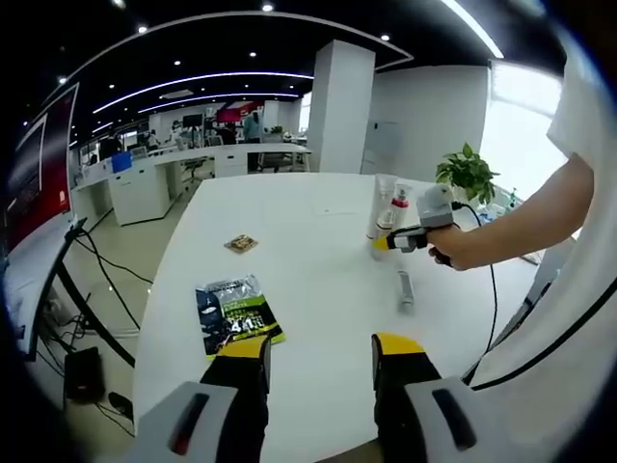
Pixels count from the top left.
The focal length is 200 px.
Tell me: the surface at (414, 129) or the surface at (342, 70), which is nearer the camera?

The surface at (342, 70) is closer to the camera.

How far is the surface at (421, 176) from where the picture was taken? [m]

Around 2.608 metres.

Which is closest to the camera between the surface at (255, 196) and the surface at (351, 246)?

I'd say the surface at (351, 246).

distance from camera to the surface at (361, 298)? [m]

0.353 metres, roughly.

